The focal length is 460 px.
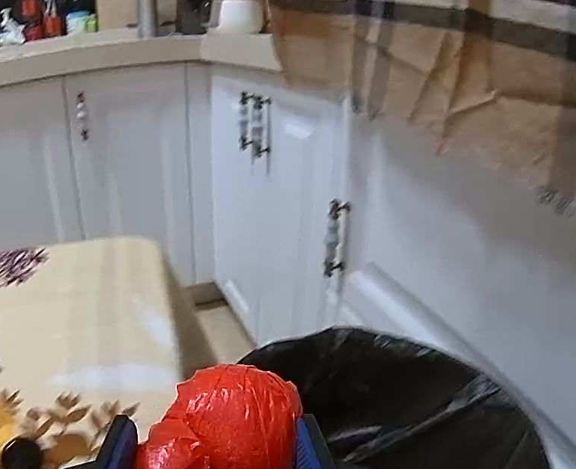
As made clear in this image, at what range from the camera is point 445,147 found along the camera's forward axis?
0.38 meters

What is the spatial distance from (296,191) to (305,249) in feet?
0.32

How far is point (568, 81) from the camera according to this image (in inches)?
10.70

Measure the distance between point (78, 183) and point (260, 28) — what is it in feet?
2.19

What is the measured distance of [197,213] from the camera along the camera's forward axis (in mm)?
1247

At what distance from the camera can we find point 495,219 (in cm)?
42.3

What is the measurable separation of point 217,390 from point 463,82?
1.104 feet

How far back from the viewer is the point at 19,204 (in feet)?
3.30

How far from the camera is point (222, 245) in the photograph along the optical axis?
122.7cm

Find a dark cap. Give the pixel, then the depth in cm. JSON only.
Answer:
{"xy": [22, 459], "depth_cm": 16.0}

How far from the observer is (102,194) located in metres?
1.10

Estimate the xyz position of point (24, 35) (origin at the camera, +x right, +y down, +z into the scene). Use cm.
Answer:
(-85.9, -73.2, 131.3)

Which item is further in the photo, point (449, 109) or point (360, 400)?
point (360, 400)

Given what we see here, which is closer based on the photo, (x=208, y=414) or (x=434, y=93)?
(x=208, y=414)

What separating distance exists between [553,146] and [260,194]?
693mm

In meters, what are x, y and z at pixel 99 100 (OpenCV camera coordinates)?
(-0.430, -0.331, 1.008)

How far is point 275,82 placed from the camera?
2.617 ft
